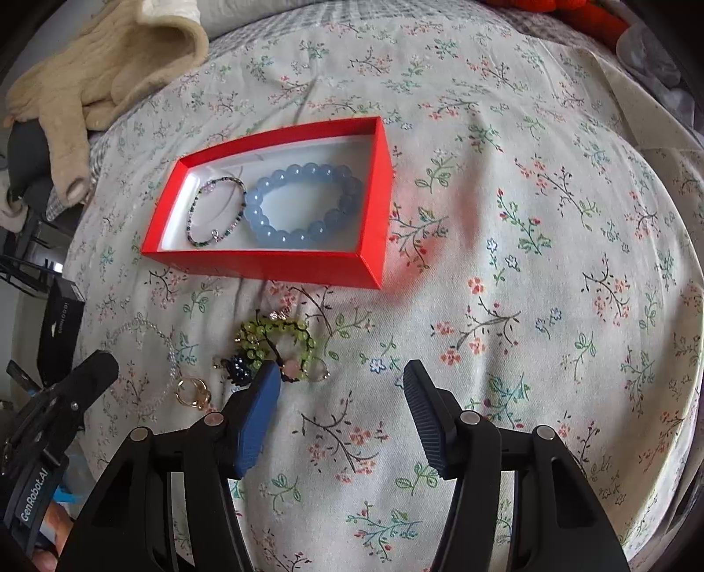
**How far from the camera would you say the point at (281, 225) is, in mm? A rough figure will do.**
About 154 mm

**For this image, determine the depth of the point at (364, 303). Report lengths in mm. A rough figure will do.**
About 166 mm

**The point at (142, 291) is how far from the camera, in mm? A rough figure will do.**
About 222 mm

**Is it the point at (144, 134) or the point at (388, 133) that's closer to the camera?**
The point at (388, 133)

**How far is it from the point at (388, 133) over to the point at (364, 303), in mm? A rough figure will do.**
About 146 mm

**100 mm: is the point at (533, 266) farther than that from the camera? Answer yes or no.**
Yes

